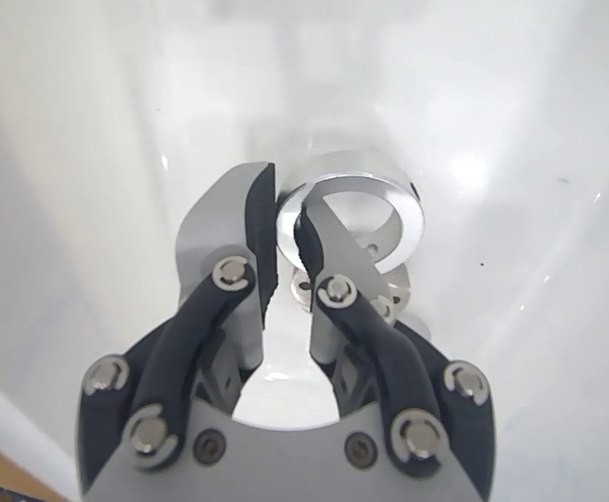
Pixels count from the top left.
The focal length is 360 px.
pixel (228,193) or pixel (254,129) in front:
Pixel (228,193)
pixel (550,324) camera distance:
189 mm
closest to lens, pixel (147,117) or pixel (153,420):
Pixel (153,420)
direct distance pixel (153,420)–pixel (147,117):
110 mm
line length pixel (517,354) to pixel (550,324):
29 mm
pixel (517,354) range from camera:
208 mm
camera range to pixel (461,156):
128 mm
